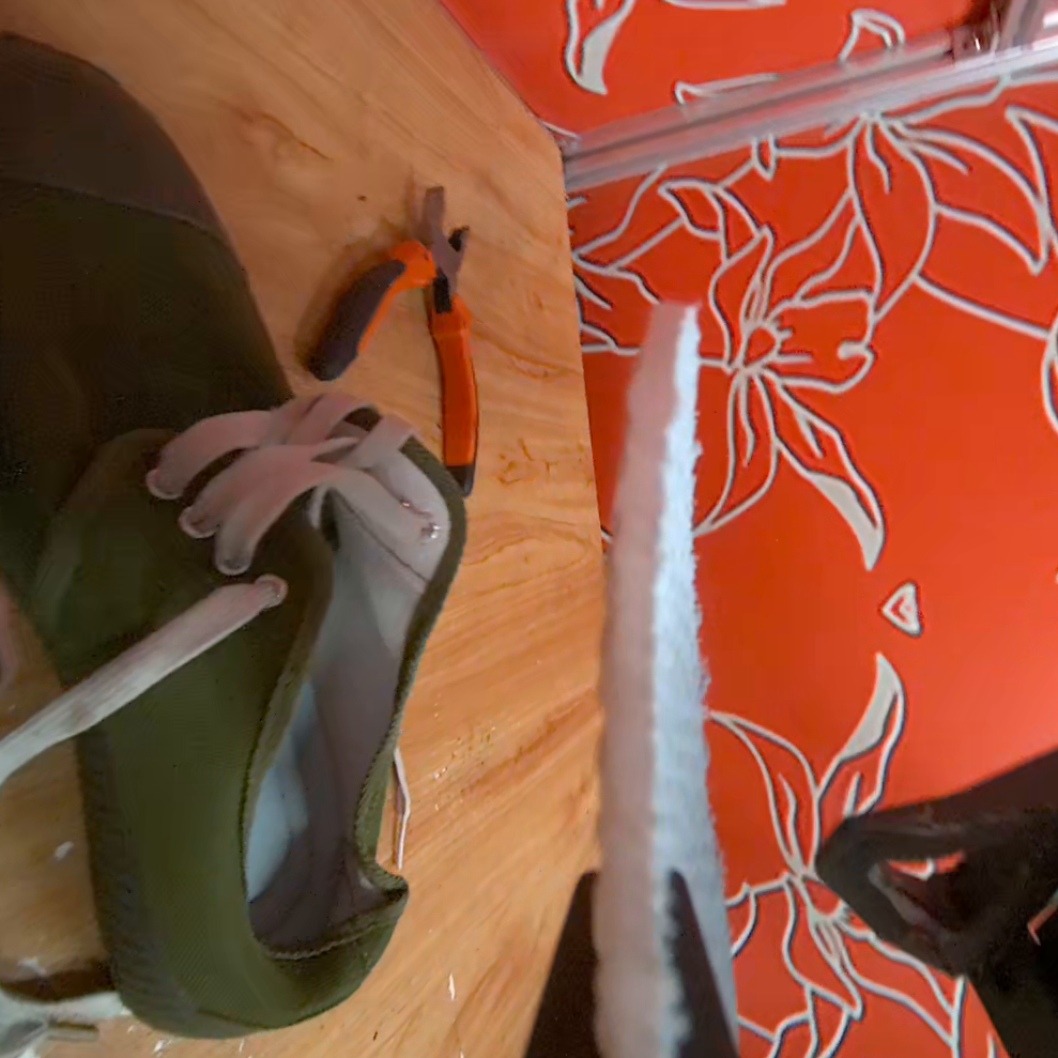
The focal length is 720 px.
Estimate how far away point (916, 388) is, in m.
0.640
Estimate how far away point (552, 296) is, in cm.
59.5
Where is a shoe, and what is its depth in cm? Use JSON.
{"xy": [65, 345], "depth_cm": 17.4}
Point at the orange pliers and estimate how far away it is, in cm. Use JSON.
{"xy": [422, 260], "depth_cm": 37.0}
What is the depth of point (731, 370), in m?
0.691
